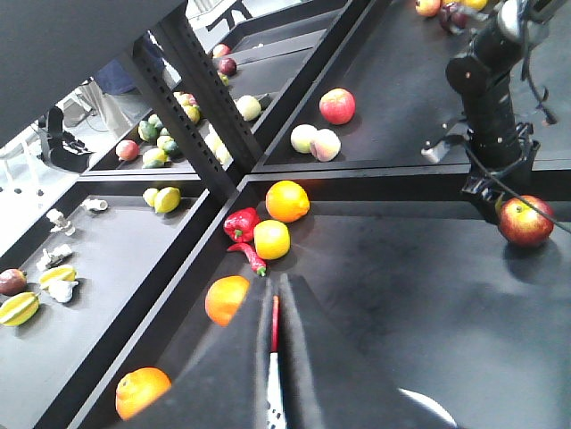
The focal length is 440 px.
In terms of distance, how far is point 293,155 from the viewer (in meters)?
1.17

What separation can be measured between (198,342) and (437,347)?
1.461 feet

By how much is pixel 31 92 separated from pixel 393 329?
0.60 meters

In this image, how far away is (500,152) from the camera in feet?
1.95

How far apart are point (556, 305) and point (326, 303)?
0.35 meters

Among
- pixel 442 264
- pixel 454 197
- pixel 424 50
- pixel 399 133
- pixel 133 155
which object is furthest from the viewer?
pixel 133 155

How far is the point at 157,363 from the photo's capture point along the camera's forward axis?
0.85 metres

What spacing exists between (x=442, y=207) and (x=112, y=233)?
0.93 m

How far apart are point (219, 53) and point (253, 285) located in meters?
2.10

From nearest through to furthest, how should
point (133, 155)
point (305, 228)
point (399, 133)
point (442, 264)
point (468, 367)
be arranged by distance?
point (468, 367) < point (442, 264) < point (305, 228) < point (399, 133) < point (133, 155)

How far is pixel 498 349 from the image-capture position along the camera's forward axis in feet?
1.95

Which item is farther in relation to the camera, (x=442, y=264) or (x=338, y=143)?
(x=338, y=143)

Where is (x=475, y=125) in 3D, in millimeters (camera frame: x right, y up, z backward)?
(273, 99, -590)

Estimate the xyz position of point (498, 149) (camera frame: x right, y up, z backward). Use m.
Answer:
(0.305, 0.067, -0.593)

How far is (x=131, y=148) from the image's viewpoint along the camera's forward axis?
1590mm

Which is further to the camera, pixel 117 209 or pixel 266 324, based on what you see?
pixel 117 209

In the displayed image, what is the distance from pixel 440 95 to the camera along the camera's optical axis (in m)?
1.09

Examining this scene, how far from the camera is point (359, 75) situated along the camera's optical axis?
1.39 metres

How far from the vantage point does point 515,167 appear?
0.60 m

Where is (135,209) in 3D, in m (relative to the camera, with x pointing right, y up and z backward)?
(-0.426, -0.033, -1.343)

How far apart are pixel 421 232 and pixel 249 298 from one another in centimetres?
74.9

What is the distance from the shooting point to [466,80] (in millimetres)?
548

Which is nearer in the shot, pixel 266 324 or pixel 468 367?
pixel 266 324
